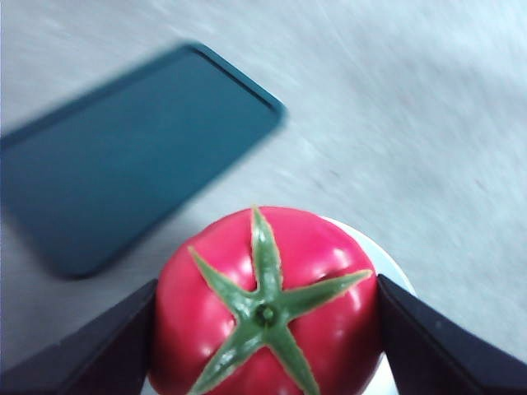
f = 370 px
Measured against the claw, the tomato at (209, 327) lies left.
